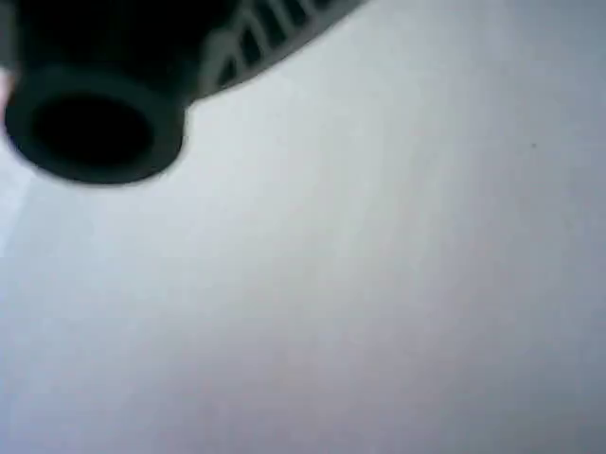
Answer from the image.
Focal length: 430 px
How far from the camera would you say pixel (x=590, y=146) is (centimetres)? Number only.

22.2

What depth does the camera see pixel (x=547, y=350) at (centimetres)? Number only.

23.4

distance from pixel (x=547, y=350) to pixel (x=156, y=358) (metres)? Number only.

0.210

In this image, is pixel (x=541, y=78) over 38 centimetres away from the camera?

Nope.

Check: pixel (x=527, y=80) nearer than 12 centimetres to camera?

Nope.

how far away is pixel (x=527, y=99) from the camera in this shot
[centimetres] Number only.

21.8

